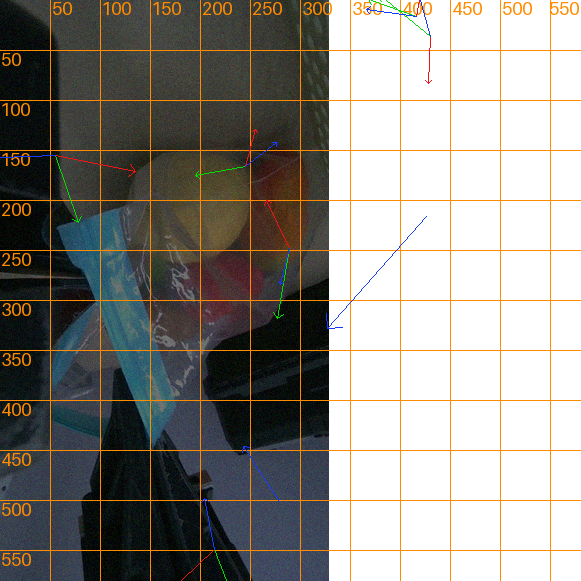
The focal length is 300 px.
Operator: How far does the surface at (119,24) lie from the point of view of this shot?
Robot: From the viewpoint of this photo, the surface at (119,24) is 16.7 cm away.
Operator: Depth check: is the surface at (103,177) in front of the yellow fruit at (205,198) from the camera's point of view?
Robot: No
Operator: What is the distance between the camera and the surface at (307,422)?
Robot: The surface at (307,422) sits 40.8 cm from the camera.
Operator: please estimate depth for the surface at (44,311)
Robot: The camera is separated from the surface at (44,311) by 3.2 cm.
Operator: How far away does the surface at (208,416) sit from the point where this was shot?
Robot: The camera sees the surface at (208,416) at a depth of 62.5 cm.
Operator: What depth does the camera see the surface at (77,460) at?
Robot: The estimated depth of the surface at (77,460) from the camera is 60.5 cm.
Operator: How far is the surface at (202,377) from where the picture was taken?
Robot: The distance between the lens and the surface at (202,377) is 66.8 cm.
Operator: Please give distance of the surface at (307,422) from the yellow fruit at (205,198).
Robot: In the real scene, the surface at (307,422) and the yellow fruit at (205,198) are separated by 37.0 cm, point to point.
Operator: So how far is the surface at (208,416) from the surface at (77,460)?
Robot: Going straight from the surface at (208,416) to the surface at (77,460) covers 28.6 cm.
